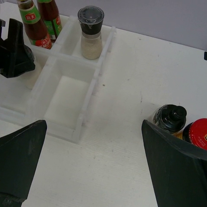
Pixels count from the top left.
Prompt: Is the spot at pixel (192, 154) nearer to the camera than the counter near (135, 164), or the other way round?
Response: Should be the spot at pixel (192, 154).

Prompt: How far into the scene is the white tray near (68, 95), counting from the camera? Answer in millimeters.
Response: Estimated at 462 millimeters.

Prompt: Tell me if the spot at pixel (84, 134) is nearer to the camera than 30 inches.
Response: Yes

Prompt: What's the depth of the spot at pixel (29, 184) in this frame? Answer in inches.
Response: About 4.6 inches.

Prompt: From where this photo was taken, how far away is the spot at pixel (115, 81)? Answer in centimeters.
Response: About 48.6 centimeters from the camera.

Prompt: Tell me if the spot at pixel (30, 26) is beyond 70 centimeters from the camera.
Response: No

